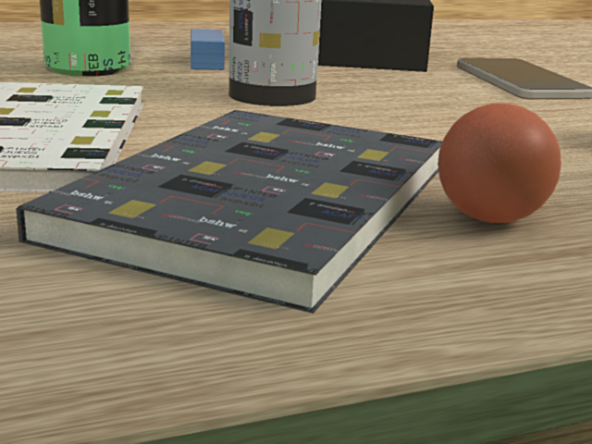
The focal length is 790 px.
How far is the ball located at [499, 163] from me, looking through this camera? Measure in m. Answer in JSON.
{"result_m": 0.349}
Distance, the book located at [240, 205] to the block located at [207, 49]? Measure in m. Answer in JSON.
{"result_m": 0.379}
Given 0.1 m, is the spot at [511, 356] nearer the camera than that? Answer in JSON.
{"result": false}
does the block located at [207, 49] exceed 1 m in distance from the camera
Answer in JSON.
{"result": false}
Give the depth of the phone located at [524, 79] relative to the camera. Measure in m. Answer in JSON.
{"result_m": 0.679}
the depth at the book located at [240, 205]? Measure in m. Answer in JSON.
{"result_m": 0.343}
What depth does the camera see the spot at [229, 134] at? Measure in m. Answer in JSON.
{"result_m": 0.447}
